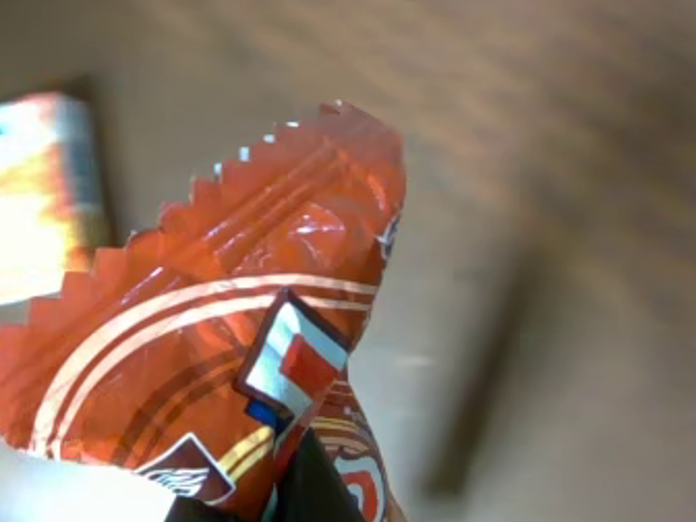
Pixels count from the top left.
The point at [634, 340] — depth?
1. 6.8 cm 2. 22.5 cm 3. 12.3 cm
2.
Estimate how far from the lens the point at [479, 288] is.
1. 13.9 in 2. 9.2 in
2.
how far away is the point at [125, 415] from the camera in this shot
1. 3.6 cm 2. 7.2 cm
2.
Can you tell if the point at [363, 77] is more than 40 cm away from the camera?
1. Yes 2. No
2.
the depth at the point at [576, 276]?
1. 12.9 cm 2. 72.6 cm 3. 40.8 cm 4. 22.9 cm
4.
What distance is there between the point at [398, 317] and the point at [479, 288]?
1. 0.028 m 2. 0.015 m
1.
